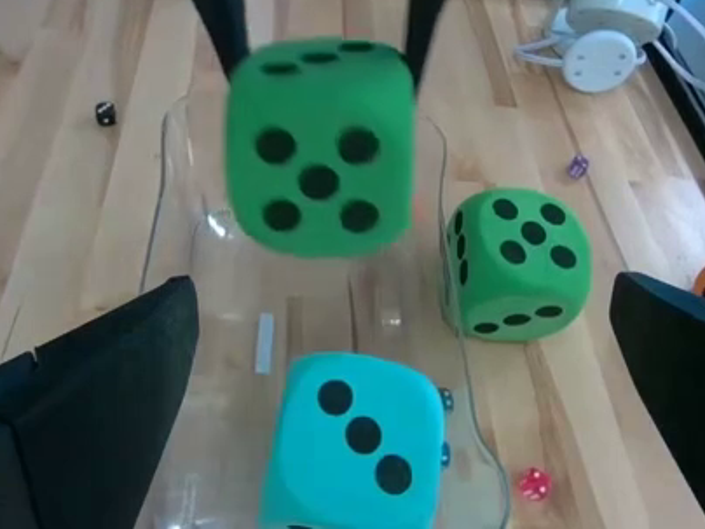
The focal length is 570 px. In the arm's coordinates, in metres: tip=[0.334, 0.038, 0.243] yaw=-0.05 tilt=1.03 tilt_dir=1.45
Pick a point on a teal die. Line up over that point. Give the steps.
Teal die: pixel (353, 477)
Spot straight below the gripper: (341, 503)
Offset right in the picture: about 0.004 m
Offset up in the picture: about 0.011 m
Picture right, in the arm's axes = (cos(yaw), sin(yaw)) = (cos(-0.05), sin(-0.05)) = (0.999, -0.050)
Picture up, in the arm's axes = (-sin(yaw), cos(yaw)) = (0.050, 0.999)
Move = offset right * picture right + offset up * picture up = 0.004 * (0.999, -0.050) + 0.011 * (0.050, 0.999) = (0.005, 0.011) m
Goal = tip + move = (0.334, 0.038) + (0.005, 0.011) = (0.339, 0.049) m
Length of the move = sqrt(0.005^2 + 0.011^2) = 0.012 m
Lined up before moving (within 0.02 m)? 0.012 < 0.02, so yes
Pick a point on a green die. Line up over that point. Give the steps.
Green die: pixel (321, 102)
Spot straight below the gripper: (341, 503)
Offset right in the picture: about -0.022 m
Offset up in the picture: about 0.115 m
Picture right, in the arm's axes = (cos(yaw), sin(yaw)) = (cos(-0.05), sin(-0.05)) = (0.999, -0.050)
Picture up, in the arm's axes = (-sin(yaw), cos(yaw)) = (0.050, 0.999)
Move = offset right * picture right + offset up * picture up = -0.022 * (0.999, -0.050) + 0.115 * (0.050, 0.999) = (-0.016, 0.116) m
Goal = tip + move = (0.334, 0.038) + (-0.016, 0.116) = (0.318, 0.154) m
Length of the move = sqrt((-0.016)^2 + 0.116^2) = 0.117 m
Lined up before moving (within 0.02 m)? 0.117 >= 0.02, so no
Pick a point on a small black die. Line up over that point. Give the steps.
Small black die: pixel (103, 109)
Spot straight below the gripper: (341, 503)
Offset right in the picture: about -0.189 m
Offset up in the picture: about 0.284 m
Picture right, in the arm's axes = (cos(yaw), sin(yaw)) = (cos(-0.05), sin(-0.05)) = (0.999, -0.050)
Picture up, in the arm's axes = (-sin(yaw), cos(yaw)) = (0.050, 0.999)
Move = offset right * picture right + offset up * picture up = -0.189 * (0.999, -0.050) + 0.284 * (0.050, 0.999) = (-0.175, 0.293) m
Goal = tip + move = (0.334, 0.038) + (-0.175, 0.293) = (0.159, 0.331) m
Length of the move = sqrt((-0.175)^2 + 0.293^2) = 0.341 m
Lined up before moving (within 0.02 m)? 0.341 >= 0.02, so no
